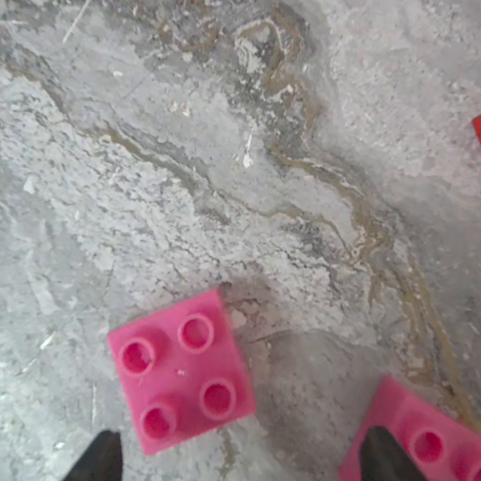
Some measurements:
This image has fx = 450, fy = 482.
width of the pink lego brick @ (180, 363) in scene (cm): 3
